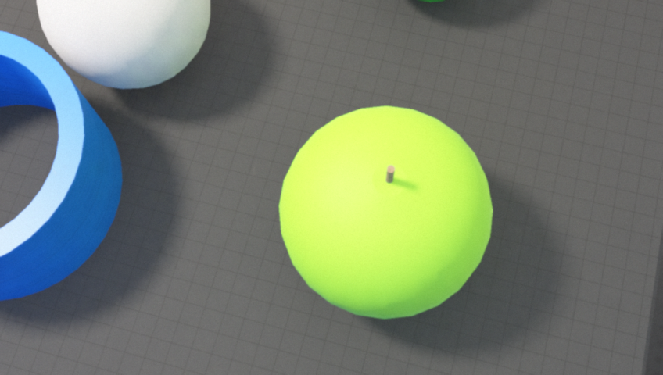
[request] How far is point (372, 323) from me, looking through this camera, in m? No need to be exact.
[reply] 0.30 meters
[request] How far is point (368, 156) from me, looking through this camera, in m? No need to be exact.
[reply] 0.25 meters
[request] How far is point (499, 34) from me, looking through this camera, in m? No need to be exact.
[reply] 0.33 meters
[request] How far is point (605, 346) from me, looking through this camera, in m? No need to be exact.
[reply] 0.29 meters
